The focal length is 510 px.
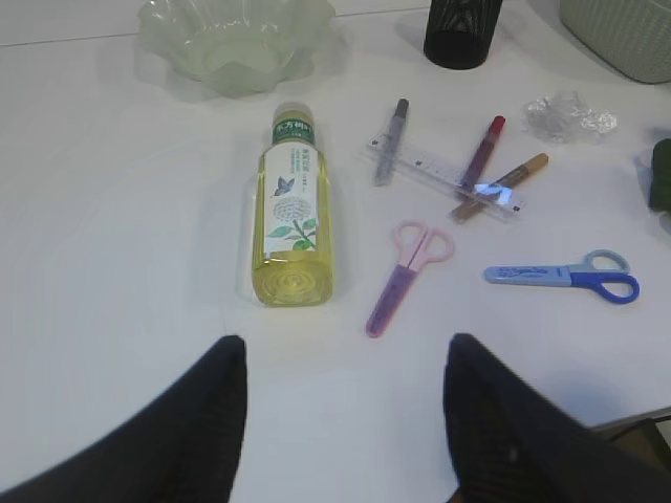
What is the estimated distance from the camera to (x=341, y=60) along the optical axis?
0.63 meters

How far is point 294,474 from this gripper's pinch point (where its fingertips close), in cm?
24.4

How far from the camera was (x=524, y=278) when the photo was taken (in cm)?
42.3

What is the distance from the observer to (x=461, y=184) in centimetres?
49.2

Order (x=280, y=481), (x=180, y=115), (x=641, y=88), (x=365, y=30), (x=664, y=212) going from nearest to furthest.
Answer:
(x=280, y=481), (x=664, y=212), (x=180, y=115), (x=641, y=88), (x=365, y=30)

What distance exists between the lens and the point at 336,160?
51.9 centimetres

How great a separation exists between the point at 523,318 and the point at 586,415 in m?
0.08

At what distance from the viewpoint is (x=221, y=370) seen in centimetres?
9.8

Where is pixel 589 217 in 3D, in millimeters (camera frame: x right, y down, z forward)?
(233, -15, 476)

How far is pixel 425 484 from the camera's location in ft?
1.08

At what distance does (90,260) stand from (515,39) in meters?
0.57

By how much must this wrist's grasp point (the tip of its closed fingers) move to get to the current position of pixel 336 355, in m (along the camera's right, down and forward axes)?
(-0.002, 0.055, 0.264)

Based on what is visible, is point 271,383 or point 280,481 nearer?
point 280,481

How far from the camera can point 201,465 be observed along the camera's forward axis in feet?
0.28

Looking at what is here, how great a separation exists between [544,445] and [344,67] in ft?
1.96

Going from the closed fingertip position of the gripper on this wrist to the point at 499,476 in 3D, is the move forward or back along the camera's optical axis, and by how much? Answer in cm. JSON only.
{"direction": "back", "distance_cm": 3.5}

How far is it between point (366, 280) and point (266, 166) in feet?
0.41

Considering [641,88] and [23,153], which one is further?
[641,88]

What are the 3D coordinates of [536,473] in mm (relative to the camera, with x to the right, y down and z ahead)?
(27, 32, 70)

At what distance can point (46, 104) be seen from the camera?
0.57m

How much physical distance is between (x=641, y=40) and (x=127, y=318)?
60.3 cm

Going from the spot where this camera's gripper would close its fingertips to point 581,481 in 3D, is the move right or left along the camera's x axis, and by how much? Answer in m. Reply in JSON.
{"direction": "right", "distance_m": 0.028}

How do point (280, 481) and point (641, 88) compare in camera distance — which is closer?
point (280, 481)

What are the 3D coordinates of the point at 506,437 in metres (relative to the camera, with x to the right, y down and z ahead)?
(0.027, 0.032, 0.081)

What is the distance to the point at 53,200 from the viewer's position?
18.86 inches

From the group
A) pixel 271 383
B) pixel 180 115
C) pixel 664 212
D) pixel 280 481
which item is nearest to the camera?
pixel 280 481

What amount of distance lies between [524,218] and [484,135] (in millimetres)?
116
